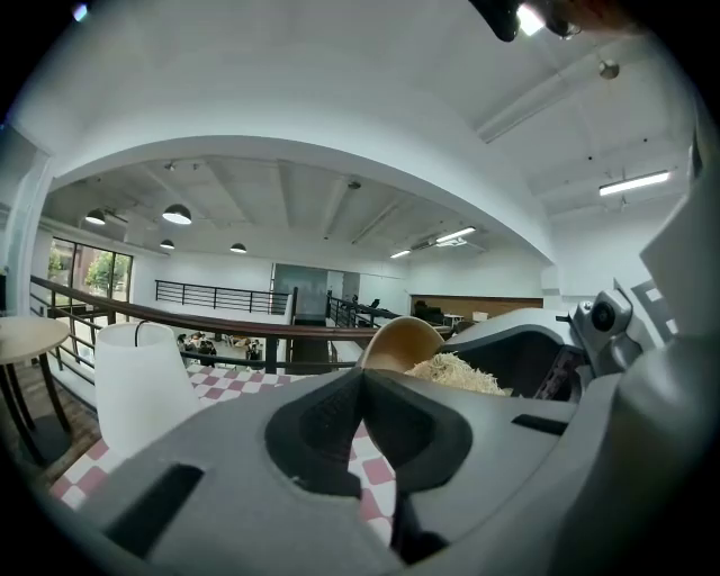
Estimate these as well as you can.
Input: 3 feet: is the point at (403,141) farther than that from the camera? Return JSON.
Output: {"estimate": true}
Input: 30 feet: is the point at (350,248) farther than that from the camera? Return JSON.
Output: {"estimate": false}
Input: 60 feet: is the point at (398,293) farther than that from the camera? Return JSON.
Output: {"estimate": false}
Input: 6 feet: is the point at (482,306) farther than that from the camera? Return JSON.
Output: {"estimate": true}
